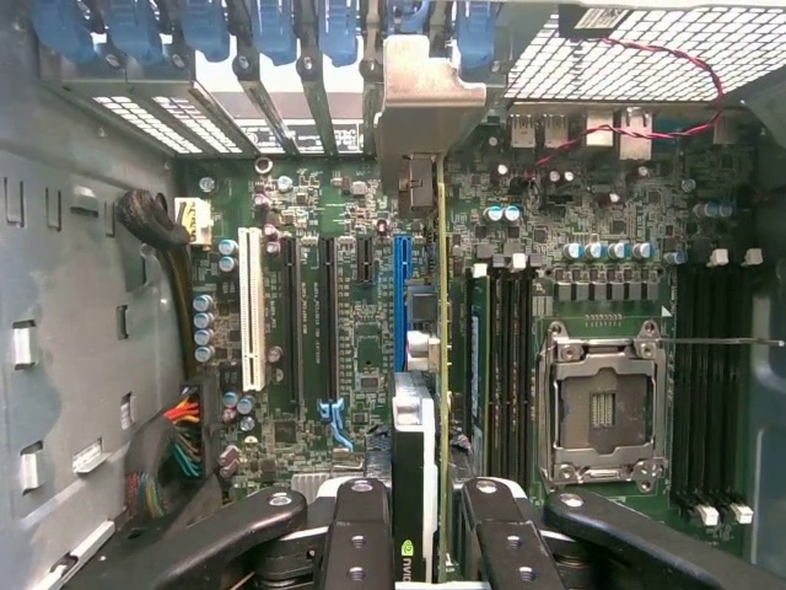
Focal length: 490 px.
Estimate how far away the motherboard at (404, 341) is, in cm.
25.7
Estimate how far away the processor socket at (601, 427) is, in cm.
28.4
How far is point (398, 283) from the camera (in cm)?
26.5
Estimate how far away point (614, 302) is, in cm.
27.7
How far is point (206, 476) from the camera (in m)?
0.241
